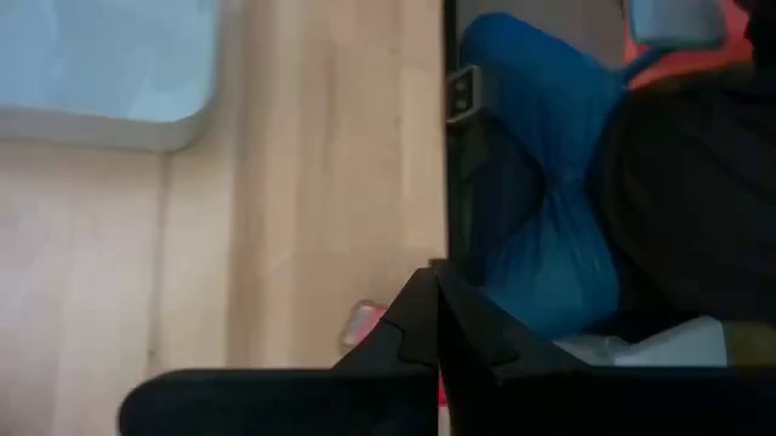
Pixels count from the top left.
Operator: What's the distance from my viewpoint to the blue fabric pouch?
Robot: 67 centimetres
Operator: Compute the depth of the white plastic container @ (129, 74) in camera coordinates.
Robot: 27 centimetres
